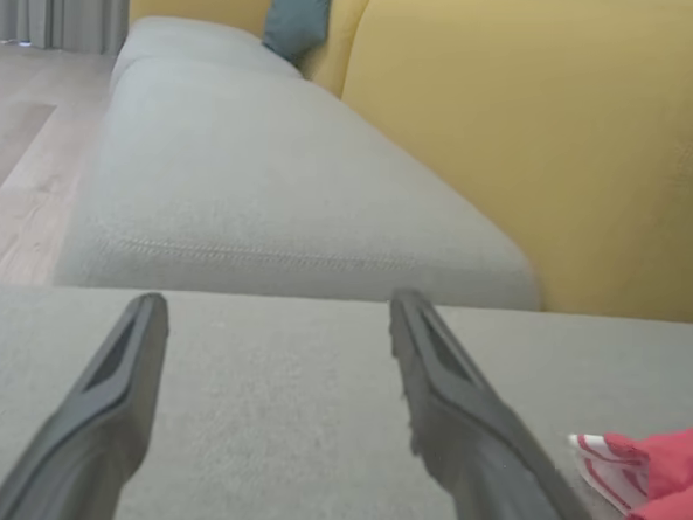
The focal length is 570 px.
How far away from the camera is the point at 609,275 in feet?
2.312

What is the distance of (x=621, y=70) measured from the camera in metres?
0.701

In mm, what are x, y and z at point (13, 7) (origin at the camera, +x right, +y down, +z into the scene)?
(-1890, -1447, 3016)

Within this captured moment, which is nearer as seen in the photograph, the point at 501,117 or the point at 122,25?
the point at 501,117

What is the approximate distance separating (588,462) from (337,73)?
59.38 inches

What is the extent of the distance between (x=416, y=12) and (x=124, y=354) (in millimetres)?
1269

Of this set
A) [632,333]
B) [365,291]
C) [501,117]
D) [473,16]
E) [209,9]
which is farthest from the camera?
[209,9]

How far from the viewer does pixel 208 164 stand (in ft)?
2.291

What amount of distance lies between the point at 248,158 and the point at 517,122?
0.396m

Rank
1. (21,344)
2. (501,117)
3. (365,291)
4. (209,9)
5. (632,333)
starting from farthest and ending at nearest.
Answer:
(209,9)
(501,117)
(365,291)
(632,333)
(21,344)

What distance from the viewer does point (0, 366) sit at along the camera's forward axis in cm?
28.9

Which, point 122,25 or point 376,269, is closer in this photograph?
point 376,269

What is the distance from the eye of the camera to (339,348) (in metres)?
0.377

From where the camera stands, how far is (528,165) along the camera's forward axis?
32.54 inches

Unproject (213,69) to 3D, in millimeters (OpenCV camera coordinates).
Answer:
(-310, -445, 1303)

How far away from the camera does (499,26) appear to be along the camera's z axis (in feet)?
3.067

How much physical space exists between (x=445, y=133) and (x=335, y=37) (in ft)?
2.566

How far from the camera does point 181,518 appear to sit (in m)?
0.231

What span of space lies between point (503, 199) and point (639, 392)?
492 mm

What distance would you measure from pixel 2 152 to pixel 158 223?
1291 millimetres

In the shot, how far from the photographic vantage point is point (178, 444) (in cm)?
26.5

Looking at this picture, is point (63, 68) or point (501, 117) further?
point (63, 68)

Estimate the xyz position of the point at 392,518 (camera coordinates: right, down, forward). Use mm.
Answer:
(20, 115, 257)
